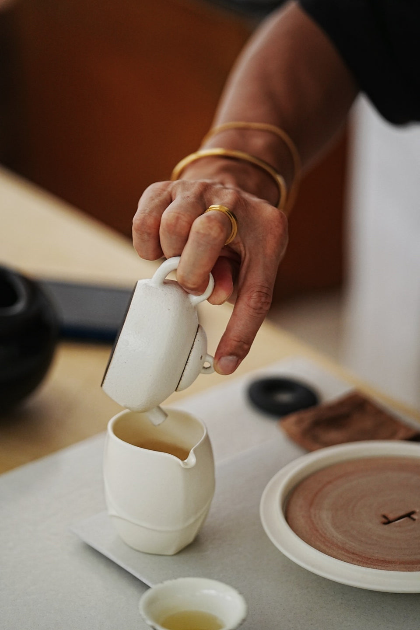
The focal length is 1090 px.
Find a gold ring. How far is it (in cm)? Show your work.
Pixel: (230, 218)
Edges: (216, 203), (235, 235)
Apparent size = sqrt((235 - 216)^2 + (235 - 203)^2) = 37 px
True size: about 2.0 cm
Distance from the camera = focal length * true size / apparent size = 1090 * 2.0 / 37 = 58.9 cm
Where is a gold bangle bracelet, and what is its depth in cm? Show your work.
Pixel: (234, 157)
Edges: (187, 155), (284, 179)
Apparent size = sqrt((284 - 187)^2 + (179 - 155)^2) = 100 px
True size: about 6.5 cm
Distance from the camera = focal length * true size / apparent size = 1090 * 6.5 / 100 = 70.8 cm
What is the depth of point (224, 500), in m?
0.651
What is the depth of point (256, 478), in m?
0.672
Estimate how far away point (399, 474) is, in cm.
63.3
